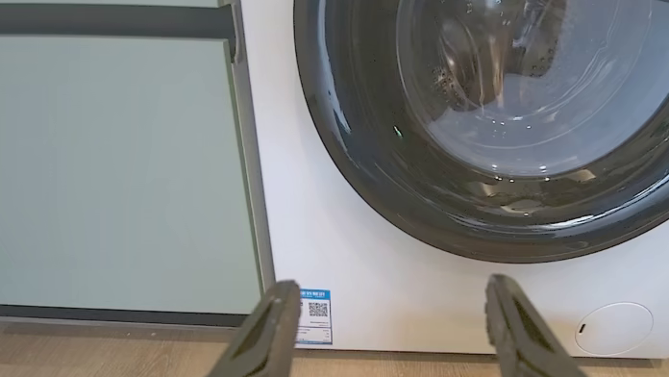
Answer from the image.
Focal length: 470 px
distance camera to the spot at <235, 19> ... 498 mm
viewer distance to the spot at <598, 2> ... 446 mm
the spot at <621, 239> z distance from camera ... 507 mm
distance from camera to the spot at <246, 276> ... 670 mm
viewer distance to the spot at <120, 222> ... 646 mm
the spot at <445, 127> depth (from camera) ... 528 mm
